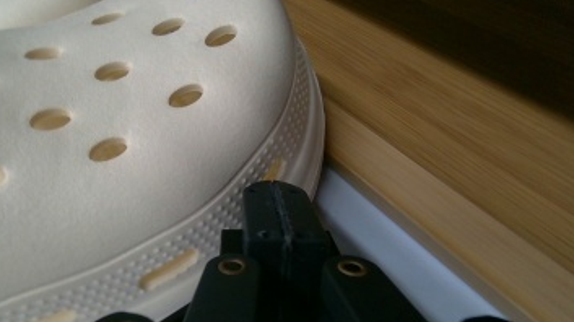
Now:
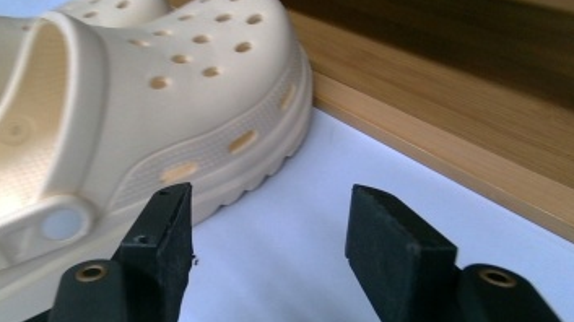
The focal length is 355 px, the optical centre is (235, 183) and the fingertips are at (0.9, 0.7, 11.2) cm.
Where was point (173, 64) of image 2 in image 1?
[28, 132]
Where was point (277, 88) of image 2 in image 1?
[243, 178]
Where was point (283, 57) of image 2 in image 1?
[259, 121]
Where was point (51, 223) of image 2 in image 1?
out of view
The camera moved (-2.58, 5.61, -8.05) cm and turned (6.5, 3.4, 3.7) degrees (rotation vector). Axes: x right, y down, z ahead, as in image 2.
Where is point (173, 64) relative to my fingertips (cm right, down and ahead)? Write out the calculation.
In image 1: (28, 132)
Lens distortion: small
Corrected for the turn = (28, 132) rotated by (-6.5, -3.4, -3.7) degrees = (-1, 186)
Shift in x = -1 − 173 = -174 px
Pixels from centre = -1 − 235 = -236 px
Depth = (focal length × move right − pixels from centre × move ahead) / shift = (355 × (-2.58) − (-236) × (-8.05)) / (-174) = (-915.9 − 1899.8) / (-174) = -2815.7 / (-174) = 16.2 cm
Right of the camera = (x − centre x) × depth / focal length = (173 − 235) × 16.2 / 355 = -2.8 cm
Down from the camera = (y − centre y) × depth / focal length = (64 − 183) × 16.2 / 355 = -5.4 cm
From the fingertips = (right, down, depth) − fingertips = (-2.8, -5.4, 16.2) − (0.9, 0.7, 11.2) = (-3.7, -6.1, 5.0) cm
Between the fingers? no
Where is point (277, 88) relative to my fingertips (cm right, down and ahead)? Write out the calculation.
In image 1: (243, 178)
Lens distortion: small
Corrected for the turn = (243, 178) rotated by (-6.5, -3.4, -3.7) degrees = (223, 219)
Shift in y = 219 − 88 = 131 px
Pixels from centre = 219 − 183 = 36 px
Depth = (focal length × move down − pixels from centre × move ahead) / shift = (355 × 5.61 − 36 × (-8.05)) / 131 = (1991.55 − (-289.8)) / 131 = 2281.35 / 131 = 17.4 cm
Right of the camera = (x − centre x) × depth / focal length = (277 − 235) × 17.4 / 355 = 2.1 cm
Down from the camera = (y − centre y) × depth / focal length = (88 − 183) × 17.4 / 355 = -4.7 cm
From the fingertips = (right, down, depth) − fingertips = (2.1, -4.7, 17.4) − (0.9, 0.7, 11.2) = (1.2, -5.4, 6.2) cm
Between the fingers? no
